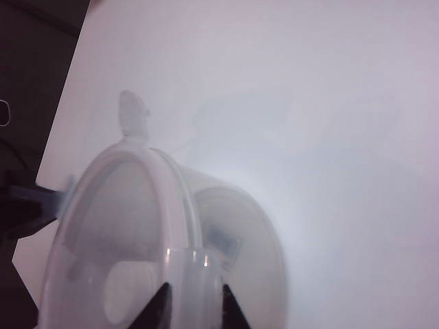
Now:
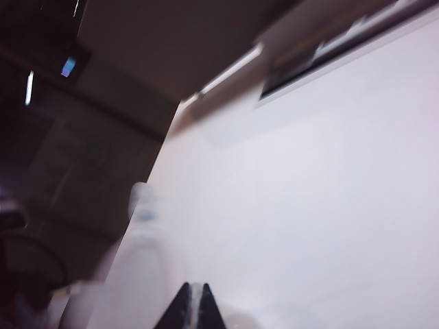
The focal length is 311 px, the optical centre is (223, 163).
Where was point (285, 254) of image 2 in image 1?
[272, 95]
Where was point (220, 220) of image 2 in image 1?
[165, 82]
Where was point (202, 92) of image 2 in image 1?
out of view
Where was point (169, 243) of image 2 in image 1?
[99, 132]
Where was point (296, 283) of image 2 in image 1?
[296, 131]
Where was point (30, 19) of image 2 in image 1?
out of view
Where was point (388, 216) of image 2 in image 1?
out of view
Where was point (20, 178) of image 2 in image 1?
out of view
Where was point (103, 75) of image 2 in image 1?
out of view
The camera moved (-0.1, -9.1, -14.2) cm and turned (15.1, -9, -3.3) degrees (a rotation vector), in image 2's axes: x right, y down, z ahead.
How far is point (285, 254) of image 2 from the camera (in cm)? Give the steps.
Match in image 1: (272, 95)
Lens distortion: small
With the camera's turn undone = (272, 95) rotated by (-15.1, 9, 3.3) degrees = (324, 182)
Shift in y = 182 - 254 = -72 px
Pixels from centre = 182 - 163 = 19 px
Depth = (focal length * move down - pixels from centre * move ahead) / shift = (311 * (-9.1) - 19 * (-14.2)) / (-72) = (-2830.1 - (-269.8)) / (-72) = -2560.3 / (-72) = 35.6 cm
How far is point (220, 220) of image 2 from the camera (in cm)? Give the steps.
Match in image 1: (165, 82)
Lens distortion: small
With the camera's turn undone = (165, 82) rotated by (-15.1, 9, 3.3) degrees = (218, 165)
Shift in y = 165 - 220 = -55 px
Pixels from centre = 165 - 163 = 2 px
Depth = (focal length * move down - pixels from centre * move ahead) / shift = (311 * (-9.1) - 2 * (-14.2)) / (-55) = (-2830.1 - (-28.4)) / (-55) = -2801.7 / (-55) = 50.9 cm
